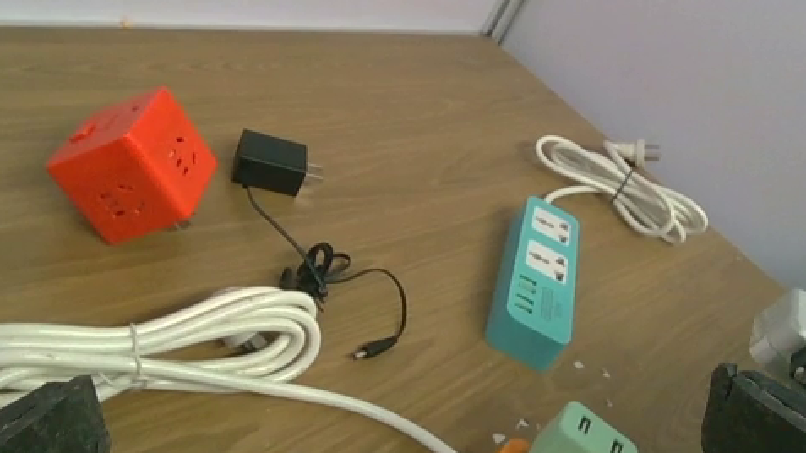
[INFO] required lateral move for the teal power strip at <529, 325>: Right.
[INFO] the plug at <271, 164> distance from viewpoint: 46 cm.
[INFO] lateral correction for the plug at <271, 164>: Left.
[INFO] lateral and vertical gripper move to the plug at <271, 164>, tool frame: 9 cm to the left, then 12 cm down.
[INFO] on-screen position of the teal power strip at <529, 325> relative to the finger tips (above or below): Above.
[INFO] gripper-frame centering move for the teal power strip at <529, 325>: 8 cm to the right, then 20 cm down.
